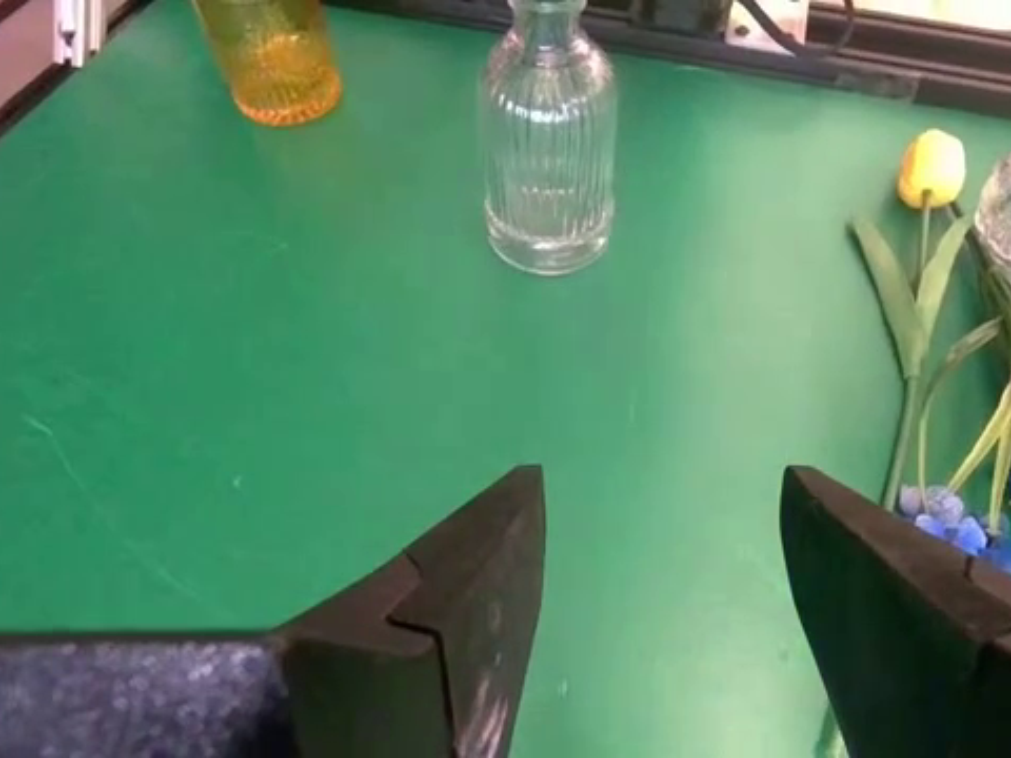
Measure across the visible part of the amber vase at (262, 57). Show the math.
Real span ≈ 6.0 cm
Edge pixels: (222, 68), (328, 42)
Span in the image = √((328 - 222)² + (68 - 42)²) = 109 px
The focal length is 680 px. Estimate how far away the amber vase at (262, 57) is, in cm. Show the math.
Distance = focal length × real span / span in the image = 680 × 6.0 / 109 = 37.4 cm
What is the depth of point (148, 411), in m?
0.299
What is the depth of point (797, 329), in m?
0.337
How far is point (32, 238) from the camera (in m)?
0.350
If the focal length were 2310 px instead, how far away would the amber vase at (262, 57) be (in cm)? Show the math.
Distance = focal length × real span / span in the image = 2310 × 6.0 / 109 = 127.2 cm
